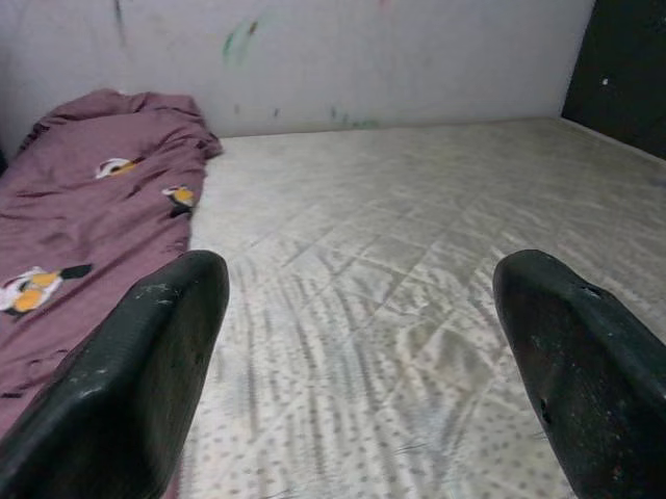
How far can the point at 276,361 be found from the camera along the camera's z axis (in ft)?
1.840

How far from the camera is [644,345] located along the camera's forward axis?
0.062 m

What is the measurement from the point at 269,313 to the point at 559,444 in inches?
22.78

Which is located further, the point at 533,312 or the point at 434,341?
the point at 434,341

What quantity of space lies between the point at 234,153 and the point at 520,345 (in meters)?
1.178

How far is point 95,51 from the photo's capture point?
1.115 meters

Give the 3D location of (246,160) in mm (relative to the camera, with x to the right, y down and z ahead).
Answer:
(-242, -239, 1135)

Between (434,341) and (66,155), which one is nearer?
(434,341)

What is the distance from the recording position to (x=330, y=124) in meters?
1.358

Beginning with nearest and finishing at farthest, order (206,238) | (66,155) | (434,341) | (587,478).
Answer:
(587,478), (434,341), (206,238), (66,155)

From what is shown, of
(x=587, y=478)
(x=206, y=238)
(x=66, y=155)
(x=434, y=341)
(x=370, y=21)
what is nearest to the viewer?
(x=587, y=478)

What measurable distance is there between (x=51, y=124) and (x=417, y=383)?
112.7 cm

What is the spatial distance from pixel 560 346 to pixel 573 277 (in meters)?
0.014

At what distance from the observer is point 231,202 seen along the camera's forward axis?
0.937 m

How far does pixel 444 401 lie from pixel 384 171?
27.40 inches

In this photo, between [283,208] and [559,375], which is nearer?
[559,375]

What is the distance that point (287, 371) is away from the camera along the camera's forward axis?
54.6 cm

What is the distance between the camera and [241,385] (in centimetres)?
52.9

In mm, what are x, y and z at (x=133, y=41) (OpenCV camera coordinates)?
(-540, -557, 1122)

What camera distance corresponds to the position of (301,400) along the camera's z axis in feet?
1.673

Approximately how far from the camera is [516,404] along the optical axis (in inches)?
19.83

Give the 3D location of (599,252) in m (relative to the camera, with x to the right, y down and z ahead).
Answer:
(0.489, 0.005, 0.781)

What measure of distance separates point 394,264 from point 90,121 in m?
0.891
